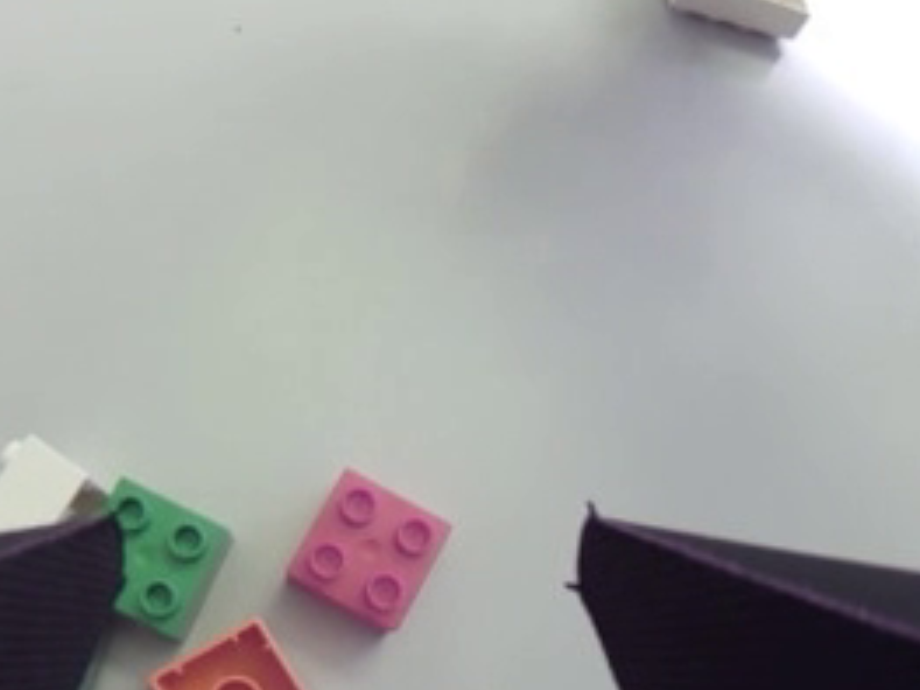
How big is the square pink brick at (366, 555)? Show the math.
Real size ~ 3.1 cm
Endpoints: (339, 605), (398, 497)
Apparent size = sqrt((398 - 339)**2 + (605 - 497)**2) = 123 px
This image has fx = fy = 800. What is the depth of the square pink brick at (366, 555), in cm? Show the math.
Distance from the camera = focal length * real size / apparent size = 800 * 3.1 / 123 = 20.2 cm
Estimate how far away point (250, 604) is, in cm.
20.3
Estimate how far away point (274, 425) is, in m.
0.22
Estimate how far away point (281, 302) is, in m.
0.24
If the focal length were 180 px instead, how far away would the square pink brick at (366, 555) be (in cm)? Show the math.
Distance from the camera = focal length * real size / apparent size = 180 * 3.1 / 123 = 4.5 cm
